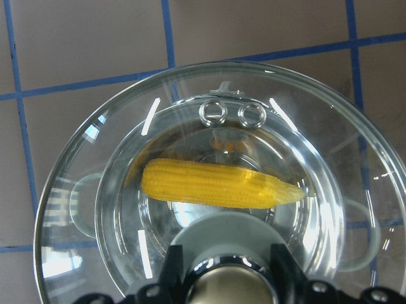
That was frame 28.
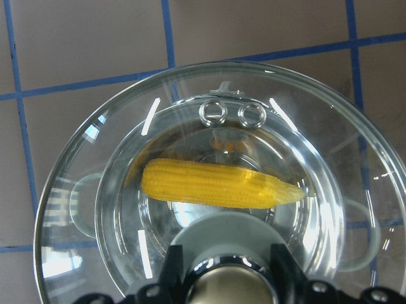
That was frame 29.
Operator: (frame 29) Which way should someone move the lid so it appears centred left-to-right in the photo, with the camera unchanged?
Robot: left
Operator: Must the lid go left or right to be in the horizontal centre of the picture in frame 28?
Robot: left
